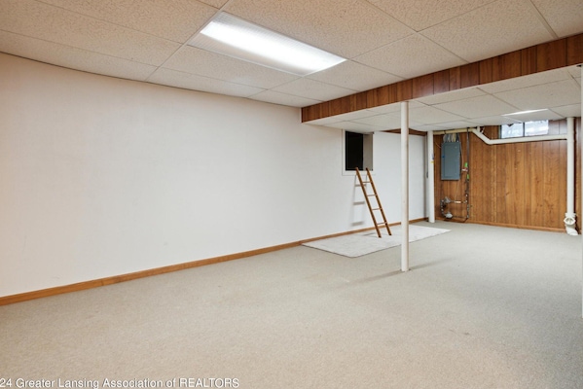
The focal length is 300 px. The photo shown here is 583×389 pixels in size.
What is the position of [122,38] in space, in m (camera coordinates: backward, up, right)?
(-2.48, 1.26, -1.37)

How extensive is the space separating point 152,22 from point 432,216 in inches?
277

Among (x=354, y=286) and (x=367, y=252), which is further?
(x=367, y=252)

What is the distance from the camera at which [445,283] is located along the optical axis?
3.27m

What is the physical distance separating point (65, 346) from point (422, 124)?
6.23m

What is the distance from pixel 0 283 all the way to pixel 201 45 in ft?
9.48

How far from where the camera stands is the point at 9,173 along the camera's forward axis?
2.91m

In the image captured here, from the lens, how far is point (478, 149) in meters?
6.90

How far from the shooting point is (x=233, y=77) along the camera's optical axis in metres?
3.45

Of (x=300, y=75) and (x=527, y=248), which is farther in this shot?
(x=527, y=248)

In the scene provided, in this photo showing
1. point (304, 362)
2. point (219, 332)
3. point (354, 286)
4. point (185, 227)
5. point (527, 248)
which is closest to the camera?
point (304, 362)

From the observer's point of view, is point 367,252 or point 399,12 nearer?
point 399,12

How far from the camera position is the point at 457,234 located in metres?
5.82

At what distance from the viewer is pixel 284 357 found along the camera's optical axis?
201 cm

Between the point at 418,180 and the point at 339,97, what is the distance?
4171mm

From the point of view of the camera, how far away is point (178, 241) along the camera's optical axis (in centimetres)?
393

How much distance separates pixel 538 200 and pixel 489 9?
5633 mm

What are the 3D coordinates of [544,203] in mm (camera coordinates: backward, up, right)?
(-6020, -185, 5064)

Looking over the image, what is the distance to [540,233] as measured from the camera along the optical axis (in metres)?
5.80

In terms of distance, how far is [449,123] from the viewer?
6.00m

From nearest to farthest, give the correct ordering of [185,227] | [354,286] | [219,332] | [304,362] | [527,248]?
[304,362] < [219,332] < [354,286] < [185,227] < [527,248]

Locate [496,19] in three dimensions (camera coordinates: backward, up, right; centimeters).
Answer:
(-218, 126, 149)

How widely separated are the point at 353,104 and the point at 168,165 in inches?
102
